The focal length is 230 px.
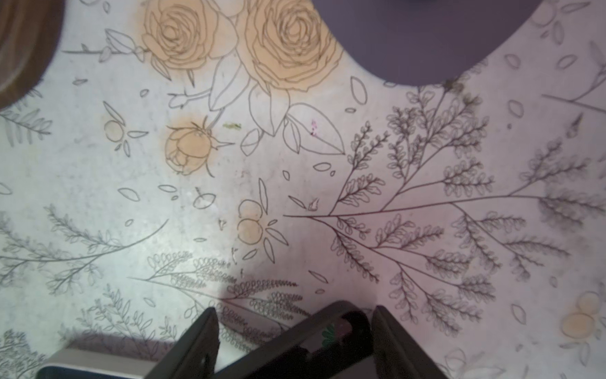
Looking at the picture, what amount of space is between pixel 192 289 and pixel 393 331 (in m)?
0.080

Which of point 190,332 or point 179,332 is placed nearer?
point 190,332

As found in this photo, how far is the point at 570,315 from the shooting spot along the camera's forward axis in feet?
0.322

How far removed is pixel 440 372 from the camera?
63mm

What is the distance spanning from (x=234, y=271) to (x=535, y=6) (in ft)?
0.462

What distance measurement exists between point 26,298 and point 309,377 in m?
0.129

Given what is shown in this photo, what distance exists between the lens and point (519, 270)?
95 mm

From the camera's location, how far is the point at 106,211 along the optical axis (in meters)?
0.093

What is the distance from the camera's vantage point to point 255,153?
8.9cm

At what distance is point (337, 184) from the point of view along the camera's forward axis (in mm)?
90

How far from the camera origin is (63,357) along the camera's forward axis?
9.5 cm

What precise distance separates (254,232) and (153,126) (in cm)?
5.5

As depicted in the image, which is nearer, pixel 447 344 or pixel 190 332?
pixel 190 332

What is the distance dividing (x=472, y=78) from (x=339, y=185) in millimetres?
59

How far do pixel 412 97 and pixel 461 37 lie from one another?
24 mm

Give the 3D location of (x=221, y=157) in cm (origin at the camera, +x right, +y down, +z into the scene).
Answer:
(-3.2, -1.2, 8.9)

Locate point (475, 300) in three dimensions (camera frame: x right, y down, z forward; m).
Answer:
(0.071, 0.043, 0.098)

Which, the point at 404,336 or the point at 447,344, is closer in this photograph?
the point at 404,336

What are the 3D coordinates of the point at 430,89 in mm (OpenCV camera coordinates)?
(46, -34, 85)

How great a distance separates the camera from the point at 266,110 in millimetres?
86

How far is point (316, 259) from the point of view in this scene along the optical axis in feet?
0.312
